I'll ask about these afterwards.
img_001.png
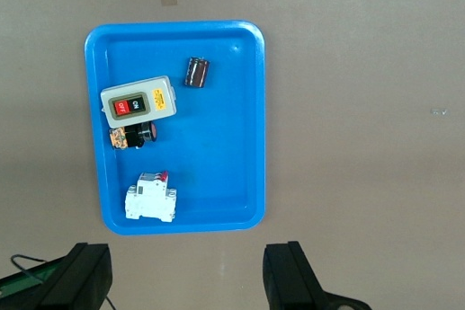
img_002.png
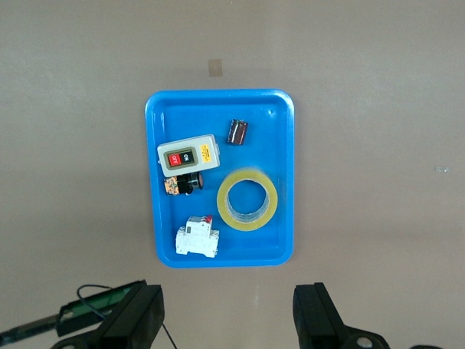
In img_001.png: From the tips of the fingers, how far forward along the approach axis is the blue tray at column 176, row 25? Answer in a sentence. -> Along the tool axis, the blue tray at column 176, row 25 sits beyond the tool tip by 354 mm.
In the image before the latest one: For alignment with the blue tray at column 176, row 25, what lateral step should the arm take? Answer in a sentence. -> To line the gripper up with the blue tray at column 176, row 25, it needs to move 38 mm left.
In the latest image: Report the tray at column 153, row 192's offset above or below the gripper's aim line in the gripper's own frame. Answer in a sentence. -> The tool-frame vertical offset from the gripper line to the tray at column 153, row 192 comes out to 20 mm up.
